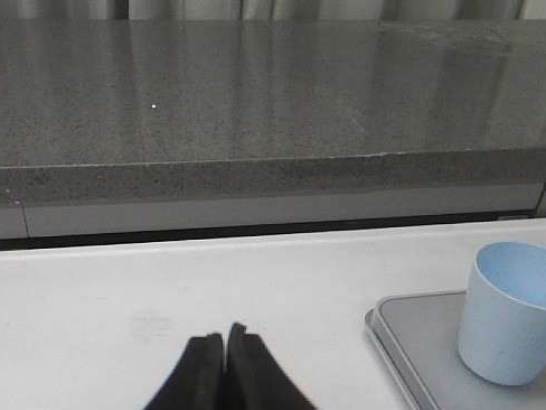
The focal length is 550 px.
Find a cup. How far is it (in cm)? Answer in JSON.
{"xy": [521, 307], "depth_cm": 34.0}
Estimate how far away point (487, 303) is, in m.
0.36
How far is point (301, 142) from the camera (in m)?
0.59
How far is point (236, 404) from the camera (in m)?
0.10
